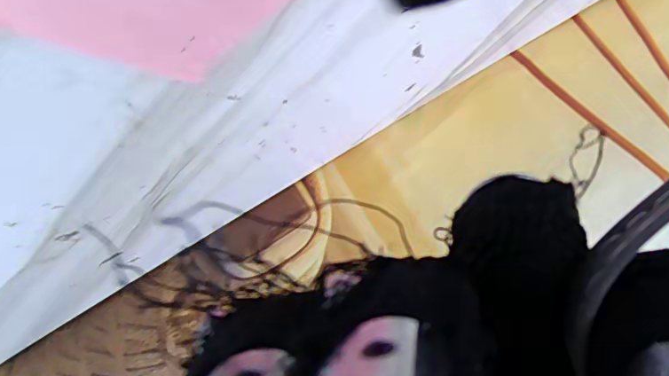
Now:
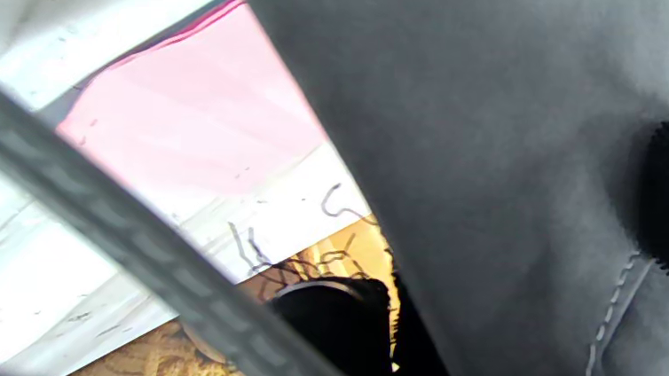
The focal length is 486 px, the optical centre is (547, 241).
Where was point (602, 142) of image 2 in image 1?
out of view
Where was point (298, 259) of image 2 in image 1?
[303, 185]
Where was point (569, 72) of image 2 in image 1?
out of view
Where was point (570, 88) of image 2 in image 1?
out of view
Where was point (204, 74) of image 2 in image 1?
out of view
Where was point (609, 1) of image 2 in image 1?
out of view
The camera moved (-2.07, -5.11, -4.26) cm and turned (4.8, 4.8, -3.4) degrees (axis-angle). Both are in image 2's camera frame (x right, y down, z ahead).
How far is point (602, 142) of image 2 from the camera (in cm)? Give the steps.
Match in image 1: out of view, so can't triangulate
Estimated depth ≈ 9.7 cm
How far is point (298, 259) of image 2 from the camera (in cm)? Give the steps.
Match in image 1: (303, 185)
Lens distortion: small
Without the rotation = (303, 185) rotated by (-4.8, -4.8, 3.4) degrees = (255, 208)
Disparity in y = 208 − 259 = -51 px
Pixels from centre = 208 − 241 = -33 px
Depth = (focal length × move down − pixels from centre × move ahead) ÷ disparity = (486 × (-5.11) − (-33) × (-4.26)) ÷ (-51) = (-2483.46 − 140.58) ÷ (-51) = -2624.04 ÷ (-51) = 51.5 cm
